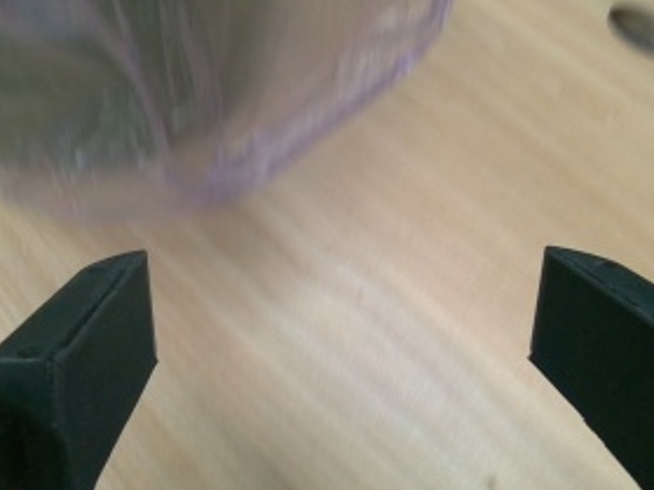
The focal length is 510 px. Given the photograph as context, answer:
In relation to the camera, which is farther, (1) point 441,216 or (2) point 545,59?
(2) point 545,59

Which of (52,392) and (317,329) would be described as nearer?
(52,392)

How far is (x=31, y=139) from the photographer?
0.616ft

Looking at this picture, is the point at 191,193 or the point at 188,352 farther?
the point at 191,193

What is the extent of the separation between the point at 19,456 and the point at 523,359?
0.568 feet

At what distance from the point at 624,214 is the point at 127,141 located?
0.223m

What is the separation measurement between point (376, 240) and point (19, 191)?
0.444 feet

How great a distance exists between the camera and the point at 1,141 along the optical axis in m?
0.185

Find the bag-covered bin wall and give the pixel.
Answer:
(155, 71)

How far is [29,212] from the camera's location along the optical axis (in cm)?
17.7

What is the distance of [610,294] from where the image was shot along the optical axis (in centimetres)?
8.0

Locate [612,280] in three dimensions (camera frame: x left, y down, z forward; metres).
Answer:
(-0.046, 0.006, 0.084)

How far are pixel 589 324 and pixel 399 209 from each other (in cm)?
13.4

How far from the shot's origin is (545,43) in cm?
29.6

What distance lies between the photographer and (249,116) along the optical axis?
222mm

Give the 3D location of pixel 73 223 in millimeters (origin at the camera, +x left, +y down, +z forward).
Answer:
(91, -8, 179)

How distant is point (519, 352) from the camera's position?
0.195 m

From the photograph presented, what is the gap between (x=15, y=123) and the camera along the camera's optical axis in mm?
187
